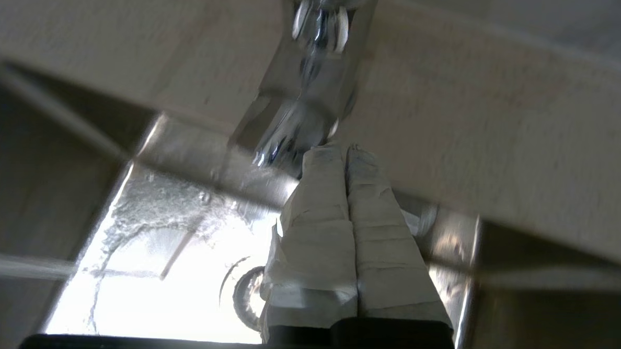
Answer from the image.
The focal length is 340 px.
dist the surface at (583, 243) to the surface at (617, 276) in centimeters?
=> Approx. 4.2 centimetres.
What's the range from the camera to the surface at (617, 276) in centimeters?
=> Approx. 23.6 centimetres.
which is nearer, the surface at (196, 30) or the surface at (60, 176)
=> The surface at (196, 30).
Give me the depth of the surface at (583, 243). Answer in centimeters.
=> Approx. 22.6 centimetres.
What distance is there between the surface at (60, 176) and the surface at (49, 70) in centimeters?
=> Approx. 14.8 centimetres.
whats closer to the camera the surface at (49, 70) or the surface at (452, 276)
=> The surface at (49, 70).
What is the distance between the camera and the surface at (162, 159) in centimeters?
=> Approx. 40.8 centimetres.
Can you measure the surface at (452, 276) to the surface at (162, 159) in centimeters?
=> Approx. 38.4 centimetres.
